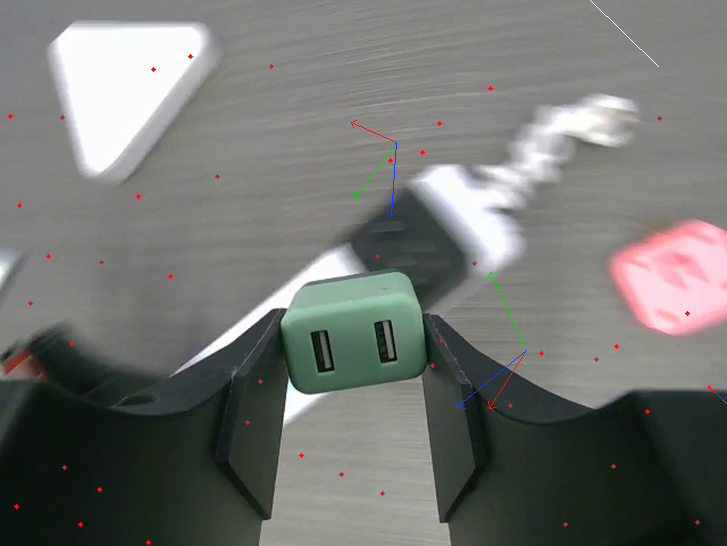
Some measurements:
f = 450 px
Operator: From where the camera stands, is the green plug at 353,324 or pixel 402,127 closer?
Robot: green plug at 353,324
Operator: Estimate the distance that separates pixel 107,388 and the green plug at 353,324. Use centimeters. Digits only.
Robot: 20.3
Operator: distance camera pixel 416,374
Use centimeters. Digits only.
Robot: 12.6
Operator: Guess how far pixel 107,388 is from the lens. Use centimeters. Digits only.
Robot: 25.4
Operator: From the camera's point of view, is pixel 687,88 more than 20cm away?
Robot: yes
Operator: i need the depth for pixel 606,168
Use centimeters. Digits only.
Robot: 30.8
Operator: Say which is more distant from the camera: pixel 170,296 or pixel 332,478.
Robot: pixel 170,296
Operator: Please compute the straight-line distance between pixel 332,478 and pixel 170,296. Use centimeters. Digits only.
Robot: 20.0
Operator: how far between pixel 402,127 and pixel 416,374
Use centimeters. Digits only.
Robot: 26.7
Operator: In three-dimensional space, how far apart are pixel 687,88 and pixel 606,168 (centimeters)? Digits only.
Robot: 7.7
